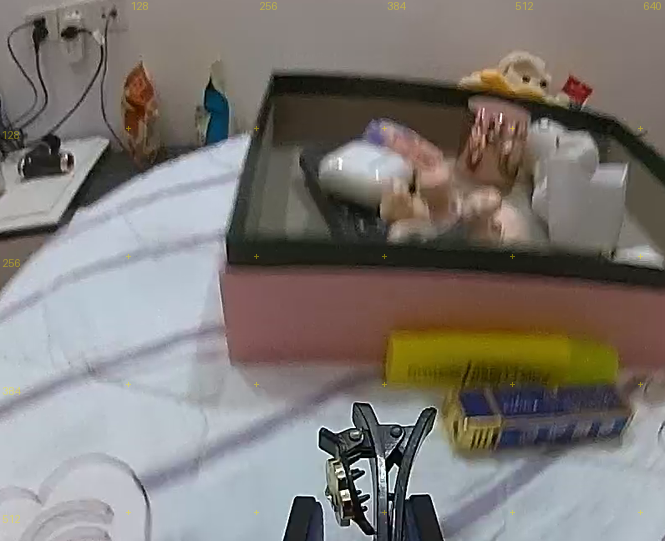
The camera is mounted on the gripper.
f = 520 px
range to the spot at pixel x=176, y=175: 34.0 cm.
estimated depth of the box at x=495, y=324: 19.7 cm.
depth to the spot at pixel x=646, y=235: 32.5 cm.
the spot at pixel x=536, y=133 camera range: 34.8 cm.
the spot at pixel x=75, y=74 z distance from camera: 103.9 cm.
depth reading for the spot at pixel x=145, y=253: 26.0 cm.
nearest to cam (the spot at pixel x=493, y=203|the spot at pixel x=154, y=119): The spot at pixel x=493, y=203.
